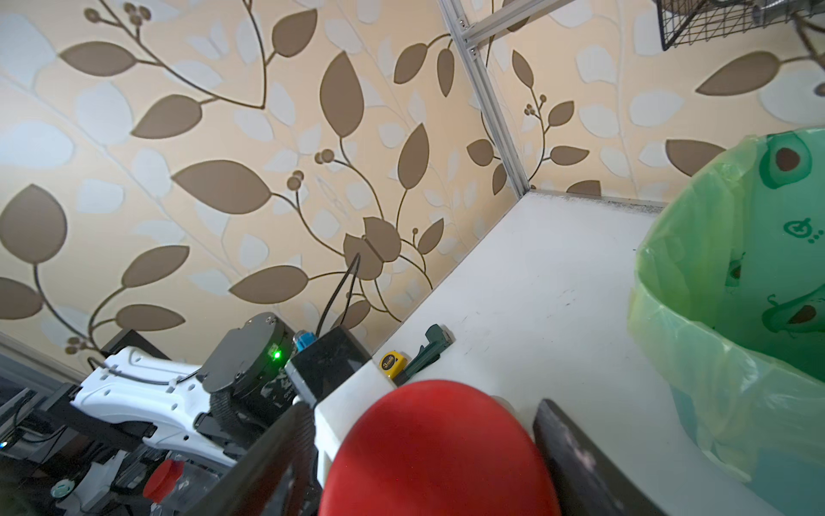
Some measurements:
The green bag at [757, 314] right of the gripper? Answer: Yes.
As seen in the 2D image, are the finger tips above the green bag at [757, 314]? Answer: No.
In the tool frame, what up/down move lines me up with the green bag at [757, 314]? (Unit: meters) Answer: It's 0.111 meters down.
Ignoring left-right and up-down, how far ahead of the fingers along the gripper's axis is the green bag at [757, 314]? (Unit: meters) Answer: 0.196 meters.
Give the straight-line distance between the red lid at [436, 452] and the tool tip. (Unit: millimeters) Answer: I estimate 19 millimeters.
